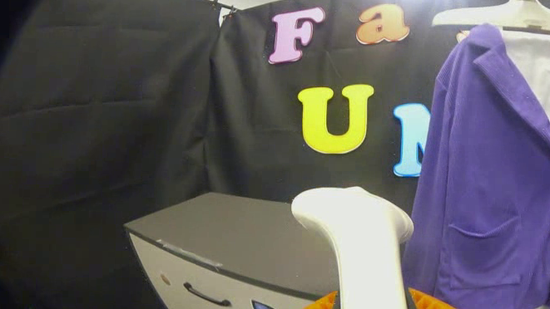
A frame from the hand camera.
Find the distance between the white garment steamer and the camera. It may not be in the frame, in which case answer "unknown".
about 11.1 centimeters
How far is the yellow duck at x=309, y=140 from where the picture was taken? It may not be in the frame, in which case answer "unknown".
unknown
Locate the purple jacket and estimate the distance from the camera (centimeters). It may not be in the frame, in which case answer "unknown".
x=522, y=181, 29.1 centimeters
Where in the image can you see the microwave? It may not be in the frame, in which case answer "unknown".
unknown
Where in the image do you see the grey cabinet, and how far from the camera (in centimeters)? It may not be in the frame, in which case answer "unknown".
x=226, y=256, 42.1 centimeters
